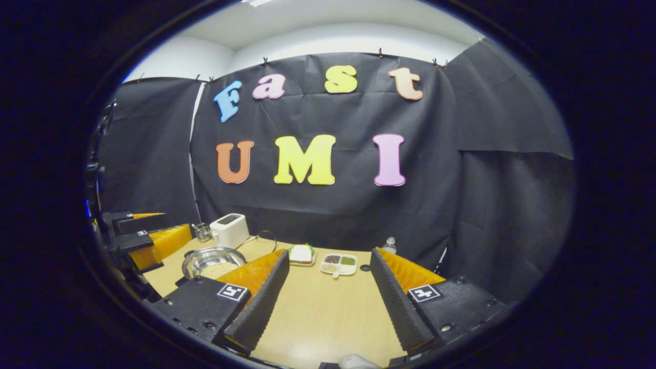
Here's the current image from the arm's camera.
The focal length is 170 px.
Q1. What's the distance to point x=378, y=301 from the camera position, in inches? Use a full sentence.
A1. Relative to the camera, point x=378, y=301 sits at a depth of 17.1 inches.

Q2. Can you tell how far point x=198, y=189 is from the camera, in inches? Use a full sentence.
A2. The distance between the lens and point x=198, y=189 is 37.8 inches.

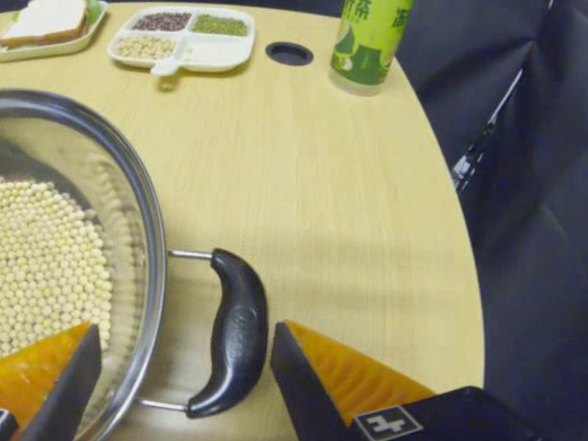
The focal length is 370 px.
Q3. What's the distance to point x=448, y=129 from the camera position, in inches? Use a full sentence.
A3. Relative to the camera, point x=448, y=129 sits at a depth of 31.5 inches.

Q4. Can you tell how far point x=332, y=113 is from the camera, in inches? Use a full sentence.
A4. The distance between the lens and point x=332, y=113 is 12.8 inches.

